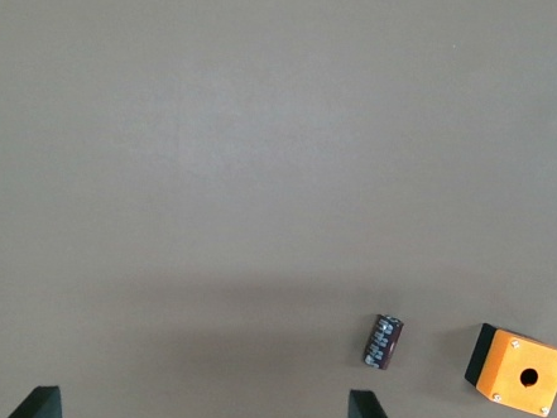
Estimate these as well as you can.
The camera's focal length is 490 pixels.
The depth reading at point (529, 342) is 56.4 centimeters.
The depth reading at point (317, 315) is 60.7 centimeters.
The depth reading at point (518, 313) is 62.6 centimeters.
